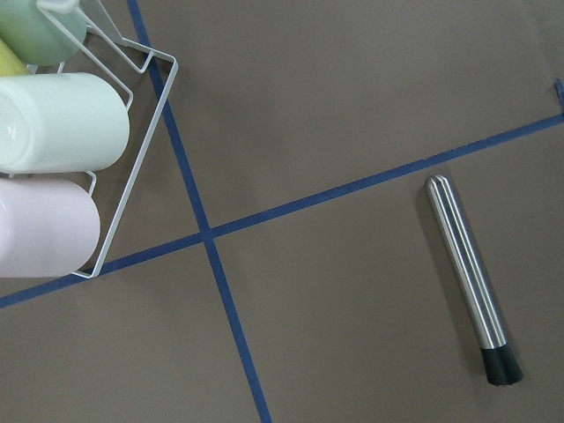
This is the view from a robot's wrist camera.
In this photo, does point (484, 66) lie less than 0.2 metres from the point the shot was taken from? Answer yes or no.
No
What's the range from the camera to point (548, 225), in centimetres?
Approx. 42.5 centimetres
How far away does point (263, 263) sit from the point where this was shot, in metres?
Approx. 0.406 metres
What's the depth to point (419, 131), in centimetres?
Approx. 42.5 centimetres
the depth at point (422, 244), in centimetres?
Approx. 41.6 centimetres
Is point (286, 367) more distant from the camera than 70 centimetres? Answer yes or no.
No
